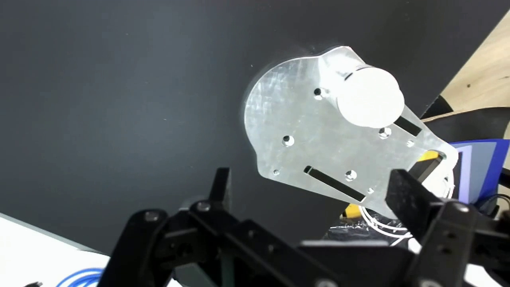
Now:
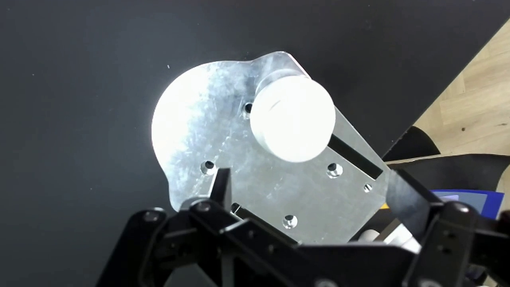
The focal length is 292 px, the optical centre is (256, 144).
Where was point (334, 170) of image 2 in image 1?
[383, 132]
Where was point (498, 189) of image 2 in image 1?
[505, 137]
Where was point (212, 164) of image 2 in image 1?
[288, 138]
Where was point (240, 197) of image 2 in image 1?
[312, 161]
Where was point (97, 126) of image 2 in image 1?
[196, 117]
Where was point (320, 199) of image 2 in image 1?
[374, 156]
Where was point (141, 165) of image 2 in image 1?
[231, 144]
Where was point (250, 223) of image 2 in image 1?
on the gripper
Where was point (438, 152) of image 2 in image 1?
[451, 109]
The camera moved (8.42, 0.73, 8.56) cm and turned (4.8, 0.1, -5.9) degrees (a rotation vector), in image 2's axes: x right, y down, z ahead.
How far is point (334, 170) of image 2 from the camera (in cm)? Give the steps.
Match in image 1: (383, 132)
Lens distortion: small
With the camera's turn undone = (383, 132) rotated by (-4.8, -0.1, 5.9) degrees = (382, 170)
Parallax in x = 382 − 334 = 48 px
Pixels from centre = 382 − 256 = 126 px
Depth = (focal length × move right − pixels from centre × move ahead) / parallax = (292 × 8.42 − 126 × 8.56) / 48 = (2458.64 − 1078.56) / 48 = 1380.08 / 48 = 28.8 cm
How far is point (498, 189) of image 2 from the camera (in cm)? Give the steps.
Match in image 1: (505, 137)
Lens distortion: small
With the camera's turn undone = (505, 137) rotated by (-4.8, -0.1, 5.9) degrees = (504, 187)
Parallax in x = 504 − 498 = 6 px, too small to triangulate
Depth ≈ 112.7 cm
